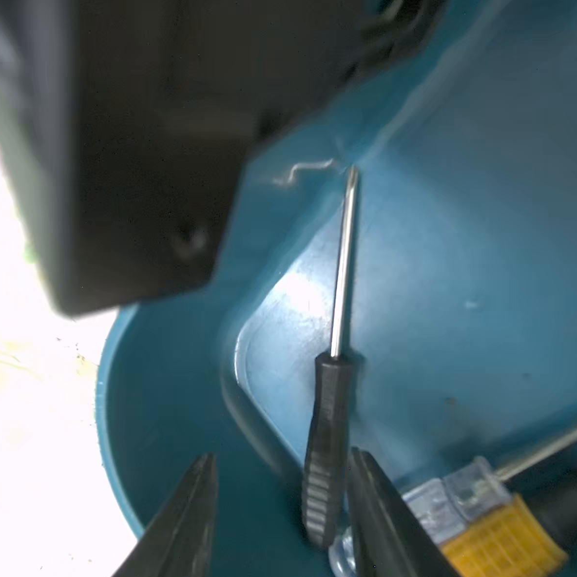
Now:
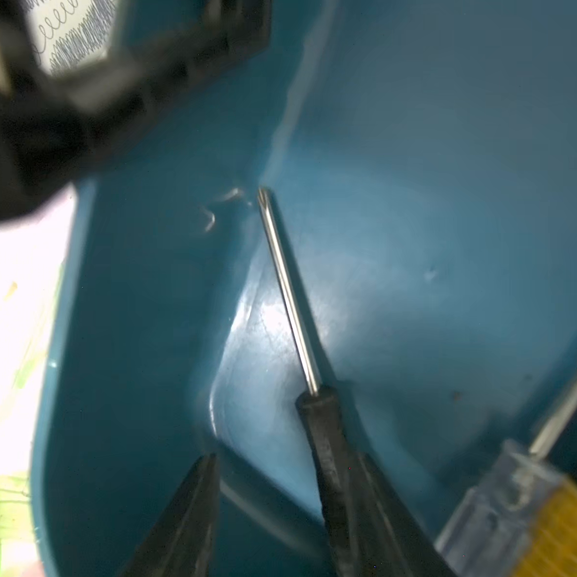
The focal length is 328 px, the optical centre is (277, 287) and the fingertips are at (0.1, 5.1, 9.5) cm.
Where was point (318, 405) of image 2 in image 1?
[334, 368]
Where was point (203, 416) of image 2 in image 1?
[229, 347]
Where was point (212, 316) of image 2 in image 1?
[267, 266]
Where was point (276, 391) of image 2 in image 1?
[299, 347]
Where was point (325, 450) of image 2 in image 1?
[328, 403]
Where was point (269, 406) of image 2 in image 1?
[289, 356]
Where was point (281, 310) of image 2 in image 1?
[328, 283]
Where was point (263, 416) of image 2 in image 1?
[281, 363]
